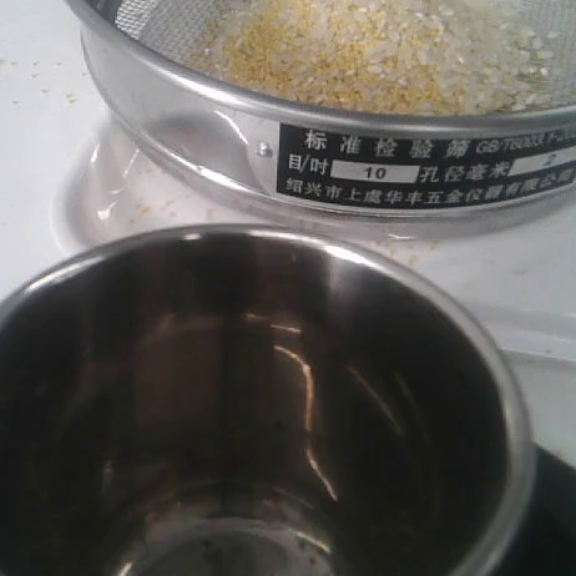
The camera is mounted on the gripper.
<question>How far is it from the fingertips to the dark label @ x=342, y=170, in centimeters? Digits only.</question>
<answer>6.8</answer>
